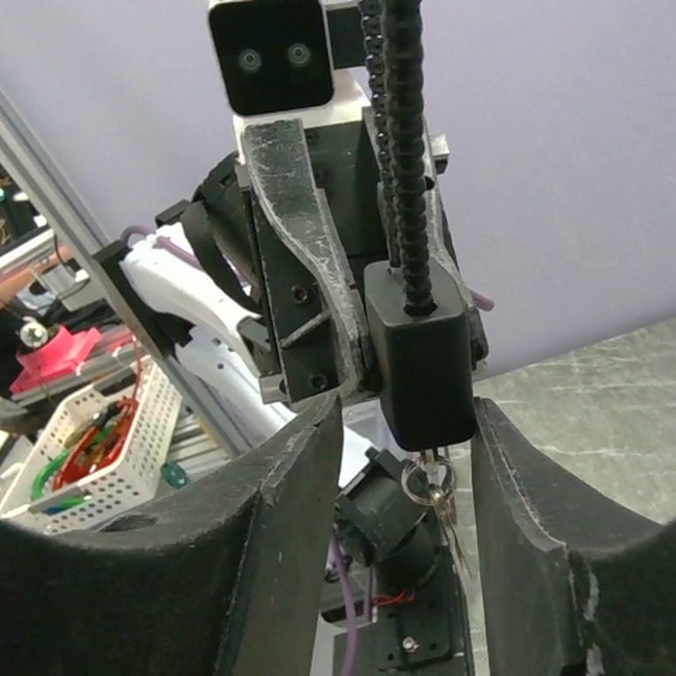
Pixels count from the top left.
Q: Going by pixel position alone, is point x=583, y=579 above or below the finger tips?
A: Below
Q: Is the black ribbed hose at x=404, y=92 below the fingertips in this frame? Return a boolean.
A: False
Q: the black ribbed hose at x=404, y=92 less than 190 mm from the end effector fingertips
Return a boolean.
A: True
